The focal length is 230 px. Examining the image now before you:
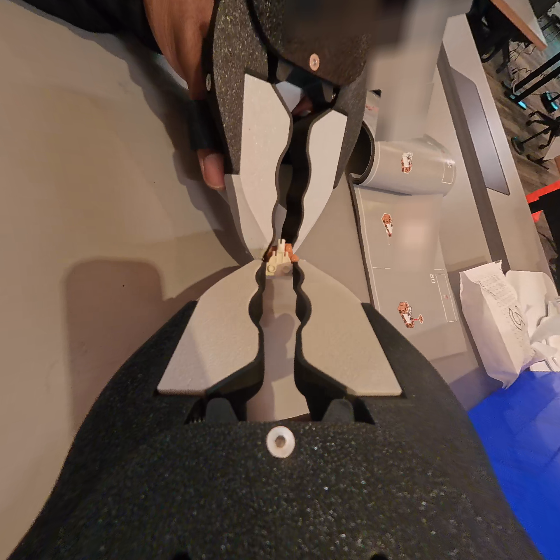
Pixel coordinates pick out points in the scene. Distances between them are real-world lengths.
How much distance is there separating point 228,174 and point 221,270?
0.070m

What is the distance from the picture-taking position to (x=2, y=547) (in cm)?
10.0

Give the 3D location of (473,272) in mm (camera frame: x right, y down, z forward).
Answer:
(233, -9, 282)

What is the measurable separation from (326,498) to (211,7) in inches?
7.11

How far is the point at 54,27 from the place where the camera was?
0.160 metres

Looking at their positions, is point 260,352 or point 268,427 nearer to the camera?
point 268,427

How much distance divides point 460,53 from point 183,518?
0.774m

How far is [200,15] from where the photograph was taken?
10.8 centimetres

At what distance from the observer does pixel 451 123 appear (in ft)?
1.270

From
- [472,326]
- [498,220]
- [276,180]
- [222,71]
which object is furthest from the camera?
[498,220]

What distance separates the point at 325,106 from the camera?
135 mm

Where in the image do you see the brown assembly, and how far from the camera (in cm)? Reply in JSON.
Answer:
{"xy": [291, 254], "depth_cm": 15.1}

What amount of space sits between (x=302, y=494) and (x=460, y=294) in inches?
12.35

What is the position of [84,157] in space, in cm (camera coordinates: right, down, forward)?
(-12.5, -7.8, 14.9)

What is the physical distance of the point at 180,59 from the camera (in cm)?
12.1

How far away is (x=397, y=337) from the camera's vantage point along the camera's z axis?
80 mm

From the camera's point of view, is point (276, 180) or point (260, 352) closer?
point (260, 352)

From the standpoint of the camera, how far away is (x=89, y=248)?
5.48 inches
